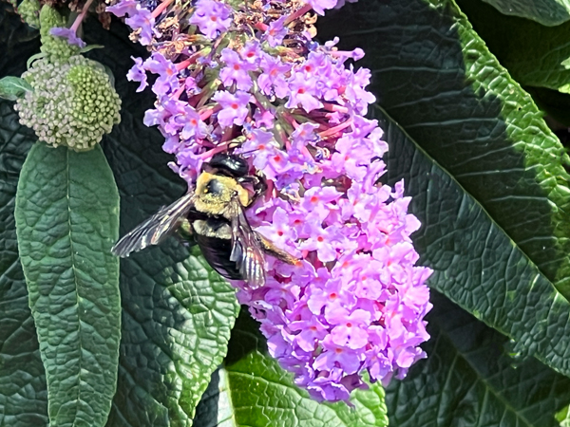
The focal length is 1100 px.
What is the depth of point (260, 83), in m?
0.184
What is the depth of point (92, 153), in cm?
22.2
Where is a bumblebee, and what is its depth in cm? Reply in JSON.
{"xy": [214, 222], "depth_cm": 19.2}
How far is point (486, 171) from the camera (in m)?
0.247
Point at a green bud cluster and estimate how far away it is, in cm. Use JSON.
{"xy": [69, 102], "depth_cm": 21.4}
